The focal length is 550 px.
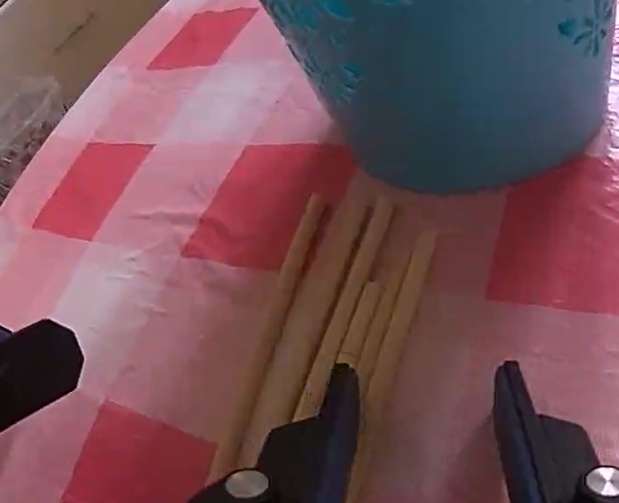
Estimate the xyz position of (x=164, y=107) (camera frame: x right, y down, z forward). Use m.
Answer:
(-0.076, -0.072, 0.268)

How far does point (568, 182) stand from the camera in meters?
0.152

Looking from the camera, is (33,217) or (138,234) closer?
(138,234)

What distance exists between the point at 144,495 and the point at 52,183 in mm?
183

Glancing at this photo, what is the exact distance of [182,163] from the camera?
232 millimetres

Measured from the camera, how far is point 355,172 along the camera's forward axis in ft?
0.621

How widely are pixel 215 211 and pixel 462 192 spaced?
0.302ft

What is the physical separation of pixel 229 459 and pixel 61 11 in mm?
1283

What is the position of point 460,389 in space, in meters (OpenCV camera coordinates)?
(0.036, 0.034, 0.129)

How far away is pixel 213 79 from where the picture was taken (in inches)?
10.51

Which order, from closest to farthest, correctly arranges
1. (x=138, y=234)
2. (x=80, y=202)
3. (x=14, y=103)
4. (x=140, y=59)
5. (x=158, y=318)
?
(x=158, y=318), (x=138, y=234), (x=80, y=202), (x=140, y=59), (x=14, y=103)

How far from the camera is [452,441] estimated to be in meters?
0.122

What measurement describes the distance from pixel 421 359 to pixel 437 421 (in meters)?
0.018

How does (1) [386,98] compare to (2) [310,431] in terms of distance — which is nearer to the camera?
(2) [310,431]

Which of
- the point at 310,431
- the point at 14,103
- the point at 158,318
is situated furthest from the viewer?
the point at 14,103

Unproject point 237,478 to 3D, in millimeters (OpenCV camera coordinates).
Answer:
(-13, 37, 84)

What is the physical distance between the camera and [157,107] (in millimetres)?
270

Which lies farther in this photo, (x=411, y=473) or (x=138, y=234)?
(x=138, y=234)

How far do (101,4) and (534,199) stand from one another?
4.405ft

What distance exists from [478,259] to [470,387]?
39 mm

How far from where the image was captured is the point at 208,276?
18.5cm

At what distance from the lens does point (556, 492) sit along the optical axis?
7.2 cm

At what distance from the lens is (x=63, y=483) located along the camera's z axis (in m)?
0.156
